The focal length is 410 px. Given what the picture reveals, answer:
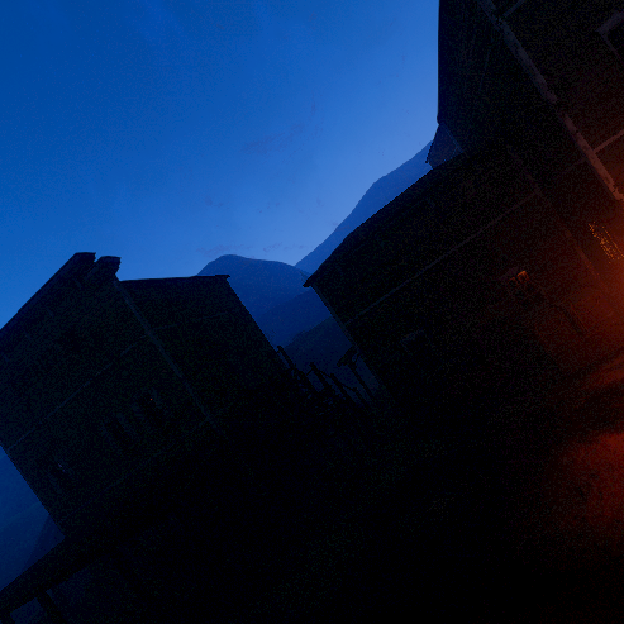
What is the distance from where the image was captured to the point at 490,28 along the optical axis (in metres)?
11.0

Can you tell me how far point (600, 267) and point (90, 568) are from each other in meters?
24.4

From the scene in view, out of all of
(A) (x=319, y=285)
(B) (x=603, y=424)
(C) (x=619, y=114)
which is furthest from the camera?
(A) (x=319, y=285)

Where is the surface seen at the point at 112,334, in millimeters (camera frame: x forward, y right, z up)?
(16098, -7772, -997)

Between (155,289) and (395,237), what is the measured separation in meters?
10.1

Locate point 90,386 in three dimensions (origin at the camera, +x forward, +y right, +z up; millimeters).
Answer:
(16712, -9009, -3150)

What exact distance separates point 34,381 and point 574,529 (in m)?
19.6

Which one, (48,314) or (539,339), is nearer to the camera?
(539,339)

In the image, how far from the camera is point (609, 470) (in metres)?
7.05

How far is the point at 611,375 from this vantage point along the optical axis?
395 inches

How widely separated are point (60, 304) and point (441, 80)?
58.9ft

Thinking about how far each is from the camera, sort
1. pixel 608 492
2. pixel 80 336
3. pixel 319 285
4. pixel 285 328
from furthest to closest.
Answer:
1. pixel 285 328
2. pixel 80 336
3. pixel 319 285
4. pixel 608 492

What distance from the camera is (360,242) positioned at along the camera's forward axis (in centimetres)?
1464

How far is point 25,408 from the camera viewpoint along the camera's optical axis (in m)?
17.9

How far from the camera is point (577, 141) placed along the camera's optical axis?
10.1 meters

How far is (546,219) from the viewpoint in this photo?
42.9 feet

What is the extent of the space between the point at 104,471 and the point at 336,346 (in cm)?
2796

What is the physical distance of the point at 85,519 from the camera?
697 inches

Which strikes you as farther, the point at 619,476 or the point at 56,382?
the point at 56,382

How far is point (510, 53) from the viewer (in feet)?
35.2

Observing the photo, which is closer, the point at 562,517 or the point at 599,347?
the point at 562,517

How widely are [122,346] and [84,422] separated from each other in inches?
158

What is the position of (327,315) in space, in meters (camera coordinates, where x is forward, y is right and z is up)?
(68.34, 2.56, -1.06)
